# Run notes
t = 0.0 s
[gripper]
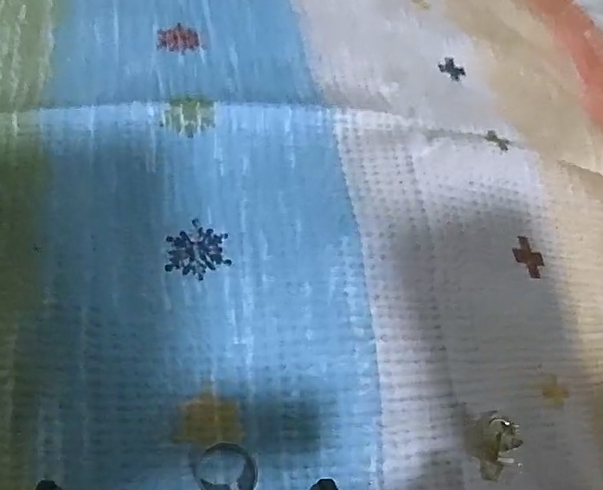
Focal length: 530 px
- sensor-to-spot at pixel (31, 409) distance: 139 millimetres
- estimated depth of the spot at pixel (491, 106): 266 millimetres
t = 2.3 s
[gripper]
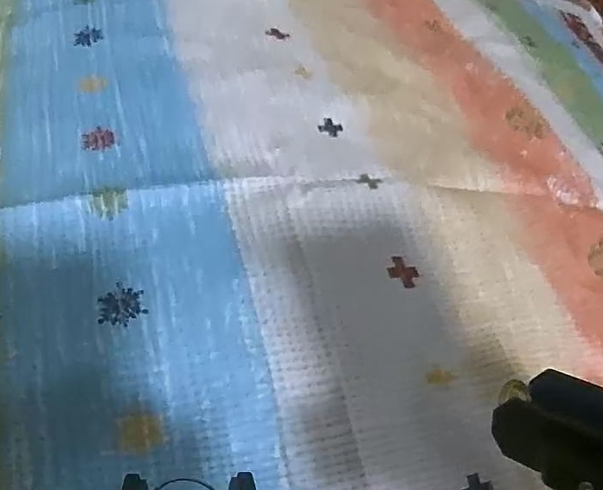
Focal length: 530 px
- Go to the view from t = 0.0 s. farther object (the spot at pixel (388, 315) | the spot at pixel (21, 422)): the spot at pixel (388, 315)
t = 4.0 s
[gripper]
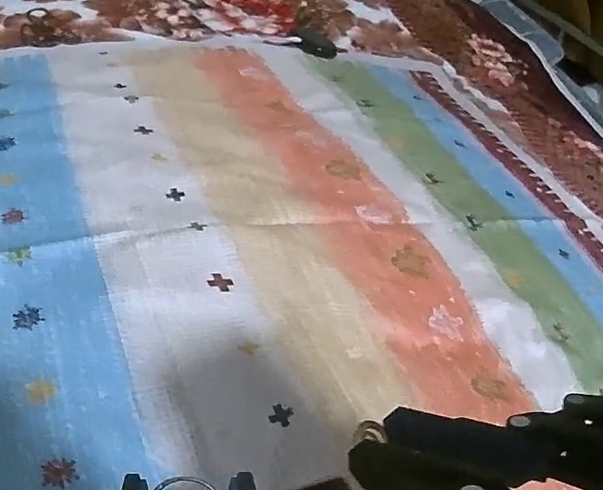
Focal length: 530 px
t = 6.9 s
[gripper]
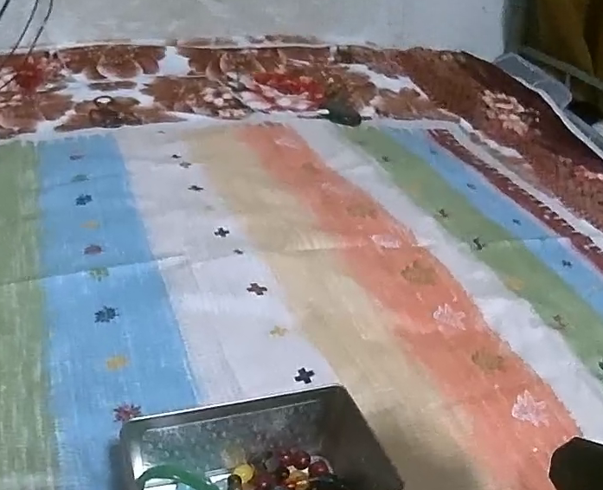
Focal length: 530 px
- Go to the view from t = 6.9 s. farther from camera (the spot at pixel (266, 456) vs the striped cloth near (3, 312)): the striped cloth near (3, 312)
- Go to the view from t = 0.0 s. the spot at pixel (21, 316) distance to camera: 151 millimetres
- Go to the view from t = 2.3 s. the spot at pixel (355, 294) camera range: 260 millimetres
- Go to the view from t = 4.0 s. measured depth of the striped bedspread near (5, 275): 341 millimetres
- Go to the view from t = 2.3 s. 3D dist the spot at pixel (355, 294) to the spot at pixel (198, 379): 89 millimetres
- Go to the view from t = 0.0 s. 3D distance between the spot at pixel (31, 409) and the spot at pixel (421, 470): 130 millimetres
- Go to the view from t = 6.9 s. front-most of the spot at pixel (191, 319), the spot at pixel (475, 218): the spot at pixel (191, 319)
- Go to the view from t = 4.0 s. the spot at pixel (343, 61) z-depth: 855 millimetres
